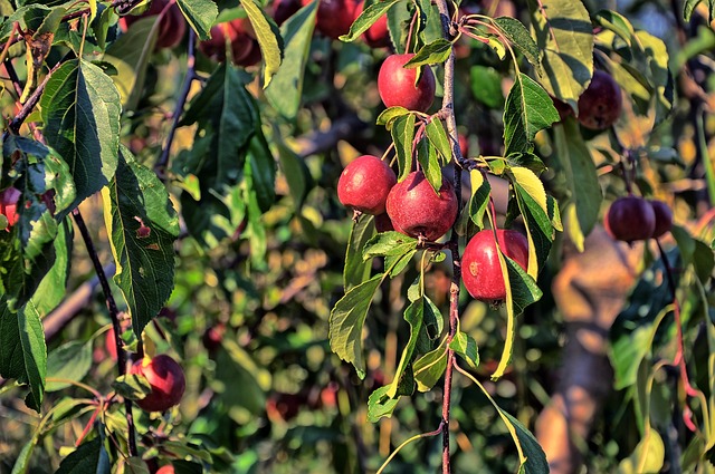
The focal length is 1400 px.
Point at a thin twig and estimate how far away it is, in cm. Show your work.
Pixel: (114, 321)
Edges: (78, 210), (136, 453)
Size in pixels = sqrt((136 - 78)^2 + (453 - 210)^2) = 250 px
True size ≈ 15.4 cm
Distance from the camera = focal length * true size / size in pixels = 1400 * 15.4 / 250 = 86.2 cm
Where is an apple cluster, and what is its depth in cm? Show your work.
Pixel: (429, 220)
Edges: (346, 168), (525, 269)
Size in pixels = sqrt((525 - 346)^2 + (269 - 168)^2) = 206 px
True size ≈ 10.6 cm
Distance from the camera = focal length * true size / size in pixels = 1400 * 10.6 / 206 = 72.0 cm
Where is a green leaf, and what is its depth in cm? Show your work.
Pixel: (140, 238)
Edges: (124, 148), (140, 336)
Size in pixels = sqrt((140 - 124)^2 + (336 - 148)^2) = 189 px
True size ≈ 10.3 cm
Distance from the camera = focal length * true size / size in pixels = 1400 * 10.3 / 189 = 76.3 cm
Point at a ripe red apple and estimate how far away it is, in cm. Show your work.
Pixel: (421, 206)
Edges: (388, 196), (456, 218)
Size in pixels = sqrt((456 - 388)^2 + (218 - 196)^2) = 71 px
True size ≈ 3.6 cm
Distance from the camera = focal length * true size / size in pixels = 1400 * 3.6 / 71 = 71.0 cm
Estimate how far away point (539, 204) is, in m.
0.72
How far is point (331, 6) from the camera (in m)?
1.03
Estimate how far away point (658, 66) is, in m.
0.99
